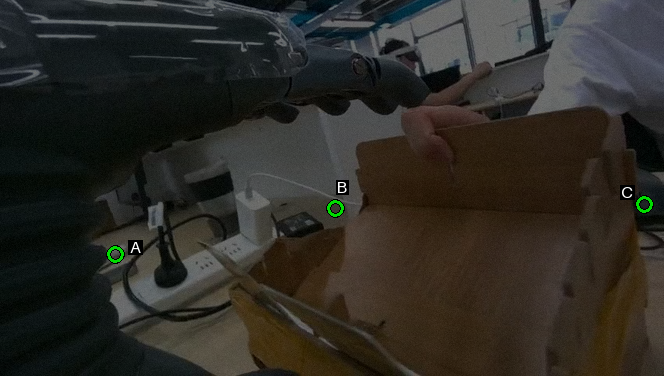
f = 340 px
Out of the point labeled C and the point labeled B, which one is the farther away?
the point labeled B

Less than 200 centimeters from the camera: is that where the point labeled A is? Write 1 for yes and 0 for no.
1

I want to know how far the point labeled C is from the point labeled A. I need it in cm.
92.3 centimeters

